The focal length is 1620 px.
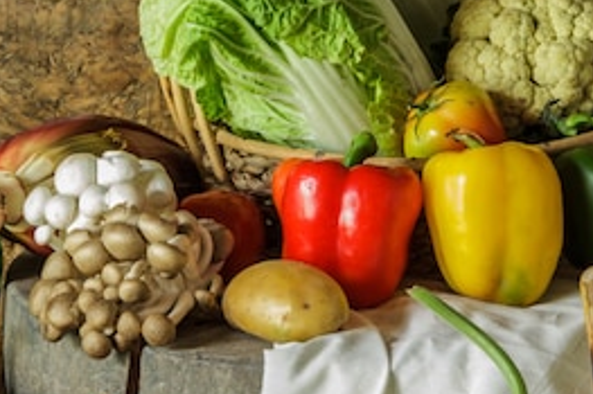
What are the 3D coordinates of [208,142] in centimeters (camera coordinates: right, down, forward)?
(-18, -11, 330)

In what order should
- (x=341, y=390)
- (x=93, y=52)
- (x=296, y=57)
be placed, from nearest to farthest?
(x=341, y=390)
(x=296, y=57)
(x=93, y=52)

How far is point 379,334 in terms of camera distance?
2763 mm

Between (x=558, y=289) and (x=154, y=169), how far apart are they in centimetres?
78

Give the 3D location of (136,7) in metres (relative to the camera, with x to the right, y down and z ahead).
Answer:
(-0.39, -0.46, 3.96)

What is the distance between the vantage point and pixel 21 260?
3.22 m

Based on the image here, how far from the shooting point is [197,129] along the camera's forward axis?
11.1 ft

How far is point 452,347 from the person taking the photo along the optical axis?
2.71m

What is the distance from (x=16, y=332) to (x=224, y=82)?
2.09 ft

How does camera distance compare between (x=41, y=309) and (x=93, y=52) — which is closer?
(x=41, y=309)

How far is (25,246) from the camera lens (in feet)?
10.3

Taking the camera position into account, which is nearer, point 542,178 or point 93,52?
point 542,178

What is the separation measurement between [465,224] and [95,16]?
1438mm

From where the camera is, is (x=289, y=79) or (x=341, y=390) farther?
(x=289, y=79)

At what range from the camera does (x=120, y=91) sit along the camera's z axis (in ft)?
13.2

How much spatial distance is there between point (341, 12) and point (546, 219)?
1.85ft

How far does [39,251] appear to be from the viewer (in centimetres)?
314

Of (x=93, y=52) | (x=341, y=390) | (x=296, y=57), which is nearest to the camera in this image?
(x=341, y=390)

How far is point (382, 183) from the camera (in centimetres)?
288

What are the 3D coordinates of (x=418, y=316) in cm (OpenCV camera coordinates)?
(21, 21, 284)

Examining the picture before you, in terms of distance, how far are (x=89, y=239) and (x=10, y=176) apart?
1.01 ft

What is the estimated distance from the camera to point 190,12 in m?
3.10

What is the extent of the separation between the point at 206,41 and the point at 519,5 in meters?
0.63
